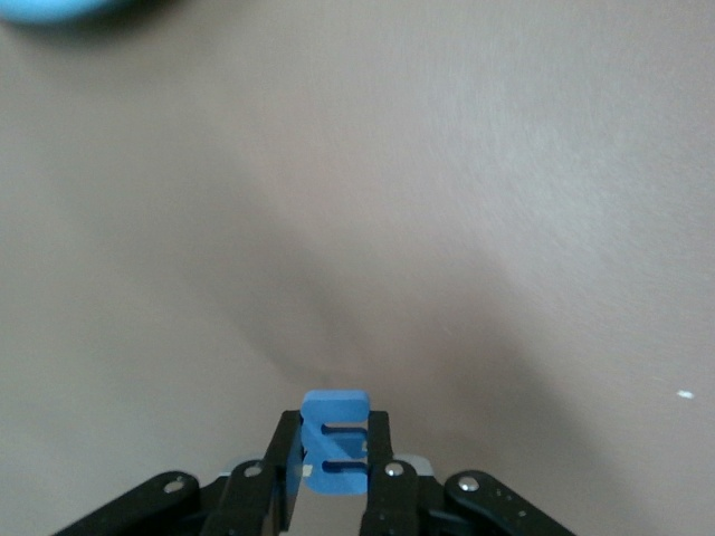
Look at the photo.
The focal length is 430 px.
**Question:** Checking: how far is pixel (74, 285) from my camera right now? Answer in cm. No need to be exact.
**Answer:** 23 cm

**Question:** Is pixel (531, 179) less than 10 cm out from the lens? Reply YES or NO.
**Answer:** NO

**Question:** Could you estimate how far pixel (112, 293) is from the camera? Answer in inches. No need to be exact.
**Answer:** 9 in

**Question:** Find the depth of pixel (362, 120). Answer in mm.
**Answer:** 187 mm

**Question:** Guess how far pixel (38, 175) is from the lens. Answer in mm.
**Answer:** 232 mm

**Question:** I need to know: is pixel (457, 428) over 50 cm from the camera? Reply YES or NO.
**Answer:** NO

